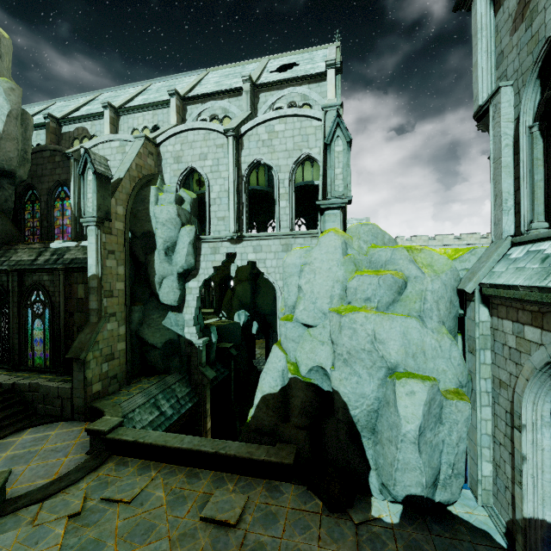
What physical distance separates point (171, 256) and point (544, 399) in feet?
55.1

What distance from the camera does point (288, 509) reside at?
790 centimetres

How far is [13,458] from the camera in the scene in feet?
34.0

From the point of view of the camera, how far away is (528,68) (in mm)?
7082

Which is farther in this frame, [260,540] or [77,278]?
[77,278]

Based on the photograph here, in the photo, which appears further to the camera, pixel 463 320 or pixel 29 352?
pixel 29 352

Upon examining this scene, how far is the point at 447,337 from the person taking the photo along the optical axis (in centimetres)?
784

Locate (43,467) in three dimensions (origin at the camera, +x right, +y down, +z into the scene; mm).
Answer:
(-8297, 6850, 9852)

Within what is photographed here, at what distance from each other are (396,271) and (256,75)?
20279 mm

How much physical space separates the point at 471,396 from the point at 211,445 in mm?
8554

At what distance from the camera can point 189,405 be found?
16.3 metres

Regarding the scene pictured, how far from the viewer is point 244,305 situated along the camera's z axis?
30.5m

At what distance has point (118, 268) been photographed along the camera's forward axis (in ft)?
49.0

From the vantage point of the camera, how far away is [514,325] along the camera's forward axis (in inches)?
260

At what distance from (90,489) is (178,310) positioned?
1002cm

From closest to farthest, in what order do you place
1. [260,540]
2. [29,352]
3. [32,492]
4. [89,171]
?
[260,540] → [32,492] → [89,171] → [29,352]

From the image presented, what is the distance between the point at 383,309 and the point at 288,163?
37.1 feet

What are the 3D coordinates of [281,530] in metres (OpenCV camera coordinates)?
(0.15, 6.69, 7.22)

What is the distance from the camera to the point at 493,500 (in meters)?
7.63

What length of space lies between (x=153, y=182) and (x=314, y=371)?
15249 mm

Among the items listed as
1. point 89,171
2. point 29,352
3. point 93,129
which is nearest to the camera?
point 89,171

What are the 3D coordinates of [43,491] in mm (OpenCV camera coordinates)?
(-7218, 6709, 8570)

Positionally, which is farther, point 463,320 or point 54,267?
point 54,267
